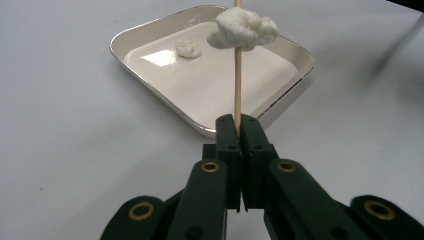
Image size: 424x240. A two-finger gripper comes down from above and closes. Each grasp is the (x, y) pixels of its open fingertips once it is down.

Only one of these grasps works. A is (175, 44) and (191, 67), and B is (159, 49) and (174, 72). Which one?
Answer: A

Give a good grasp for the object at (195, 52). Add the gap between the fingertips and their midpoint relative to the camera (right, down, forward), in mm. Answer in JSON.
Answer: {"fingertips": [[161, 49], [215, 57]], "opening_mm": 55, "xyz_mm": [-24, -67, 219]}

